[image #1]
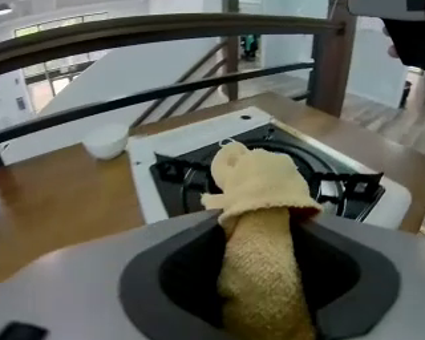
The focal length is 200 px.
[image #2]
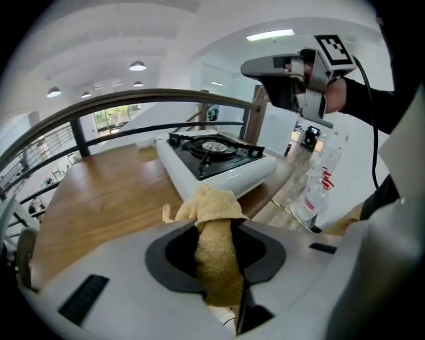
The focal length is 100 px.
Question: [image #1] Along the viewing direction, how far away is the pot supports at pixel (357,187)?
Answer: ~0.199 m.

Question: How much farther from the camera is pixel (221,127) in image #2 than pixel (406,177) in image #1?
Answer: 3.752 m.

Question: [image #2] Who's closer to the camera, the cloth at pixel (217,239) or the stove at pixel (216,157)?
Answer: The cloth.

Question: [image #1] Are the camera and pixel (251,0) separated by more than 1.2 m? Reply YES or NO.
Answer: YES.

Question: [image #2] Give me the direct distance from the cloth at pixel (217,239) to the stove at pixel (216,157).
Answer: ~0.171 m.

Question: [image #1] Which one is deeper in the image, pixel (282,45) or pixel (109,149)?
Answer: Pixel (282,45).

